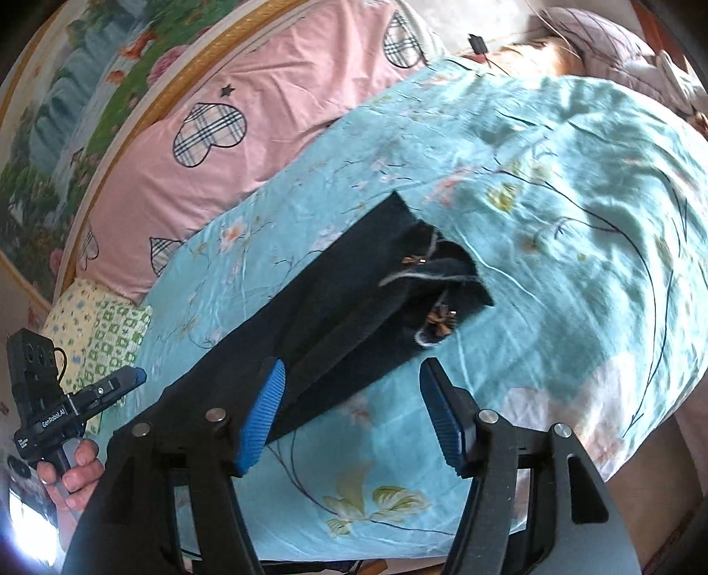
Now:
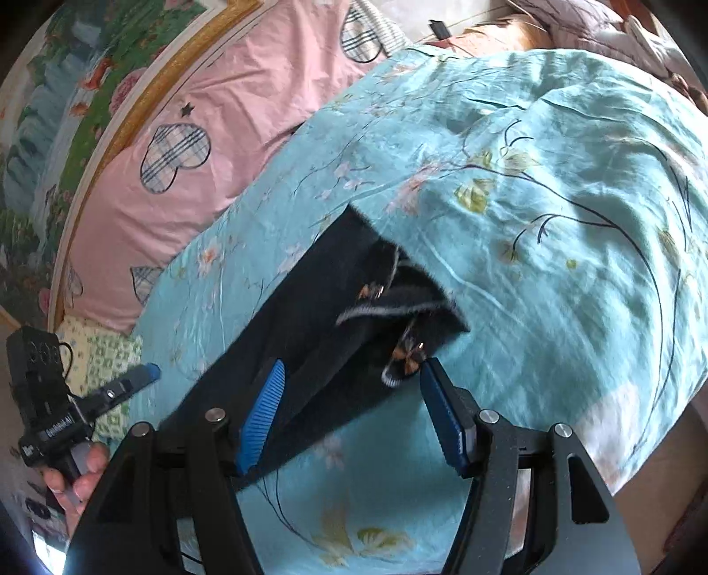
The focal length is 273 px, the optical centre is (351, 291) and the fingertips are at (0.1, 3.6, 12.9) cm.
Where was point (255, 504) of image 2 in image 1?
[266, 466]
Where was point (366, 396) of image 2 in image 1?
[400, 355]
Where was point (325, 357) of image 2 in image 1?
[362, 317]
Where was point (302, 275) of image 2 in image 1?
[339, 251]
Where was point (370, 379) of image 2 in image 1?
[404, 340]
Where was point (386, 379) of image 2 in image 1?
[420, 340]
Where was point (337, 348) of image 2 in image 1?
[376, 308]
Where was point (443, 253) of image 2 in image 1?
[472, 242]
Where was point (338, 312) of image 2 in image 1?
[381, 276]
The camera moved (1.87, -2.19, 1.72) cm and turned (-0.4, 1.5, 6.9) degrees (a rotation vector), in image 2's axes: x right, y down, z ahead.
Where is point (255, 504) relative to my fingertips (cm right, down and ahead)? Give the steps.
Same point in image 1: (266, 466)
Lens distortion: too large to triangulate
Depth ≈ 14.6 cm
Right of the camera ≈ -7.1 cm
Down from the camera ≈ 15.7 cm
From the fingertips = (right, down, depth) - fingertips = (-7.1, 15.7, 14.6) - (0.1, 3.6, 12.9) = (-7.2, 12.1, 1.7) cm
Would closing now pinch that exact spot? no
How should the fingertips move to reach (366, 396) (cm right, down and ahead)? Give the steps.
Same point in image 1: (400, 355)
Lens distortion: small
Corrected for the turn = (400, 355) rotated by (0.4, -1.5, -6.9) degrees = (400, 347)
Parallax in y = 347 - 396 = -49 px
Pixels from centre = 347 - 291 = 56 px
Depth = (focal length · move down - pixels from centre · move ahead) / parallax = (273 · (-2.19) - 56 · 1.72) / (-49) = (-597.87 - 96.32) / (-49) = -694.19 / (-49) = 14.2 cm
Right of the camera ≈ 0.8 cm
Down from the camera ≈ 5.8 cm
From the fingertips = (right, down, depth) - fingertips = (0.8, 5.8, 14.2) - (0.1, 3.6, 12.9) = (0.7, 2.2, 1.3) cm
Would closing now pinch that exact spot? no
